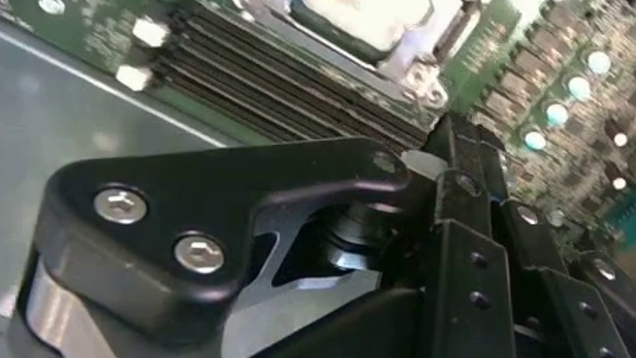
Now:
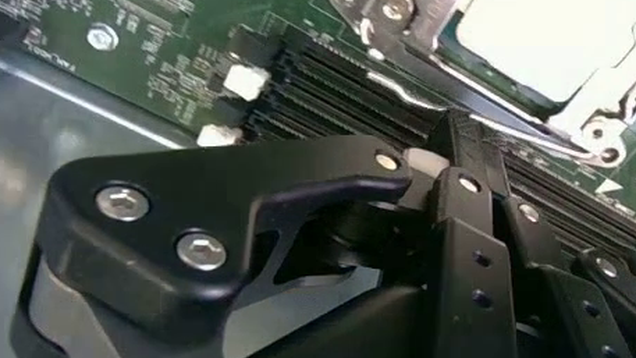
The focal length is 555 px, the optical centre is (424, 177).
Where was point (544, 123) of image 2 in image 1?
[378, 69]
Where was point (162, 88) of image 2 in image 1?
[96, 44]
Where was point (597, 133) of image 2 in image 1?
[417, 76]
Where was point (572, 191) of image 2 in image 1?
[411, 127]
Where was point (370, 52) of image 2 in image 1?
[244, 14]
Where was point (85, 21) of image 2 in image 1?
out of view
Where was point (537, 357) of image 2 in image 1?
on the gripper
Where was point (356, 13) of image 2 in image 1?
out of view
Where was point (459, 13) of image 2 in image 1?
out of view
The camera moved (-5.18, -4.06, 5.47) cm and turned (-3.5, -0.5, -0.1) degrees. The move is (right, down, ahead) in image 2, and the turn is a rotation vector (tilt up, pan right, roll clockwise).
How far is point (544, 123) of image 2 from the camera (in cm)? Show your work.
Same point in image 1: (378, 69)
Lens distortion: small
Without the rotation = (378, 69) rotated by (3.5, 0.5, 0.1) degrees = (382, 33)
Shift in x = 382 - 544 = -162 px
Pixels from centre = 382 - 424 = -42 px
Depth = (focal length * move right - pixels from centre * move ahead) / shift = (555 * (-5.18) - (-42) * 5.47) / (-162) = (-2874.9 - (-229.74)) / (-162) = -2645.16 / (-162) = 16.3 cm
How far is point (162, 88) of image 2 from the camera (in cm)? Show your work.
Same point in image 1: (96, 44)
Lens distortion: small
Without the rotation = (96, 44) rotated by (3.5, 0.5, 0.1) degrees = (97, 8)
Shift in y = 8 - 88 = -80 px
Pixels from centre = 8 - 177 = -169 px
Depth = (focal length * move down - pixels from centre * move ahead) / shift = (555 * (-4.06) - (-169) * 5.47) / (-80) = (-2253.3 - (-924.43)) / (-80) = -1328.87 / (-80) = 16.6 cm
